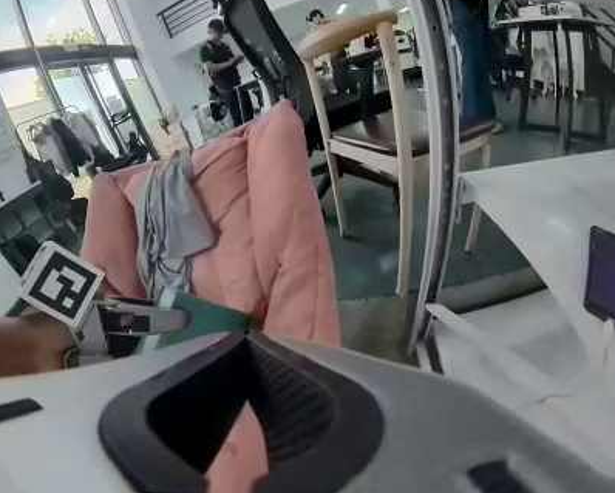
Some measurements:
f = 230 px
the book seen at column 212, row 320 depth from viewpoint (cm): 30
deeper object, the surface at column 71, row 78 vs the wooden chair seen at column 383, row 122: surface at column 71, row 78
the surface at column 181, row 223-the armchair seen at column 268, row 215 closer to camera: armchair seen at column 268, row 215
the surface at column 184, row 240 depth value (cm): 50
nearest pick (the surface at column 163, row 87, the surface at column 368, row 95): surface at column 368, row 95
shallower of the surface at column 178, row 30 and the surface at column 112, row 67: surface at column 112, row 67
